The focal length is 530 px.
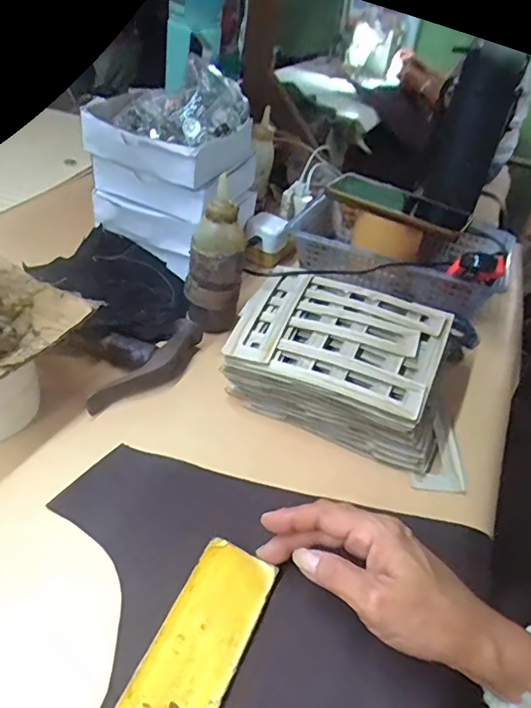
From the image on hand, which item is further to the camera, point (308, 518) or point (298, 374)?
point (298, 374)

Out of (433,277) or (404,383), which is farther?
(433,277)

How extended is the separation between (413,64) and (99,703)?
1831 mm

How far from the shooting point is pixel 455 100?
2.101 feet

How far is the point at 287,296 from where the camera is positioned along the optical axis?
493 millimetres

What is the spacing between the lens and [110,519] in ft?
1.141

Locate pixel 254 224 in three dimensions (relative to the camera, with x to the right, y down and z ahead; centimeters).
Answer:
(-1.2, -15.0, 61.1)

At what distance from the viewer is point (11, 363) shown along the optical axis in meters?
0.355

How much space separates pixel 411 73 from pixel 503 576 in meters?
1.583

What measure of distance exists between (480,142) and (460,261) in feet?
0.788

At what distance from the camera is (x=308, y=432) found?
43.1 cm

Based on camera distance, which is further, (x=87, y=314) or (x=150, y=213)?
(x=150, y=213)

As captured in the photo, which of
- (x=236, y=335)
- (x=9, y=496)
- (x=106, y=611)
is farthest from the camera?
(x=236, y=335)

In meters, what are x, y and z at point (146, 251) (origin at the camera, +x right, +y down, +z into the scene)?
(-0.129, -0.112, 0.574)

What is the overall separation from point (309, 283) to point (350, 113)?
139.9 centimetres

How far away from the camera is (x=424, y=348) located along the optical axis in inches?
17.97

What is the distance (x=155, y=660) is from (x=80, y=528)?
9.8cm

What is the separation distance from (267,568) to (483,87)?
1.802 ft

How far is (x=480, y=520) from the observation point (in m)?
0.378

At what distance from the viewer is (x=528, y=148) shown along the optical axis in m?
1.920

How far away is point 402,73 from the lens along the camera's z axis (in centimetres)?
172.2

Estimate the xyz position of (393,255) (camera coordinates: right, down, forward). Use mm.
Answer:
(153, -118, 632)

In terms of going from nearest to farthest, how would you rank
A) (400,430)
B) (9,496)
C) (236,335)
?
1. (9,496)
2. (400,430)
3. (236,335)
